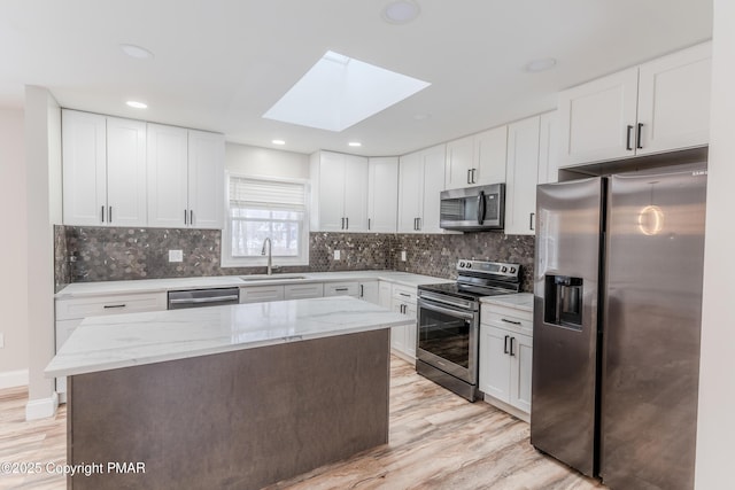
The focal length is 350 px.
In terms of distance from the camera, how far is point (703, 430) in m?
0.67

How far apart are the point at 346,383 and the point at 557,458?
4.66ft

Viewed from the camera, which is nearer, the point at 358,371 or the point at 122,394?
the point at 122,394

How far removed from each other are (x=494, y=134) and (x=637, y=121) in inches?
51.9

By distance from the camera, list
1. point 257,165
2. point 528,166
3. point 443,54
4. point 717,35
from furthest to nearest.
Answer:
1. point 257,165
2. point 528,166
3. point 443,54
4. point 717,35

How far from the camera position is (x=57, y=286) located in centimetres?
283

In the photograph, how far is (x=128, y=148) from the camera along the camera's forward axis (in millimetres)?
3254

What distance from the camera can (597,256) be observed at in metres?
1.99

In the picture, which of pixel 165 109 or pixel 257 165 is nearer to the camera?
pixel 165 109

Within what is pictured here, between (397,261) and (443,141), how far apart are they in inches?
73.3

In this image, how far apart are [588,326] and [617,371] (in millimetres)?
262

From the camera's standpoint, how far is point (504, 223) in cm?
322

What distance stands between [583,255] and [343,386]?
1640mm

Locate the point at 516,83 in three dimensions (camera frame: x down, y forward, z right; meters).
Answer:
(-1.10, 2.35, 1.01)

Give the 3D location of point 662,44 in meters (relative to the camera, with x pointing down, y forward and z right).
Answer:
(-1.07, 1.85, 1.57)

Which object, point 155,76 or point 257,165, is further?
point 257,165

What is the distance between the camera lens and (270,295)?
12.0ft

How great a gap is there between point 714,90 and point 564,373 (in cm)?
194

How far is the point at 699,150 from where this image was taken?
192 centimetres

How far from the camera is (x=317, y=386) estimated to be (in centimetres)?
204

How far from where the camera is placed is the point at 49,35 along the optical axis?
188 centimetres

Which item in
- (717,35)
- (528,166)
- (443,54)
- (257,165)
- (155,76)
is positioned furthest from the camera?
(257,165)

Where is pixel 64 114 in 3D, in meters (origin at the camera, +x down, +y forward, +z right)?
(-1.13, 2.99, -2.61)
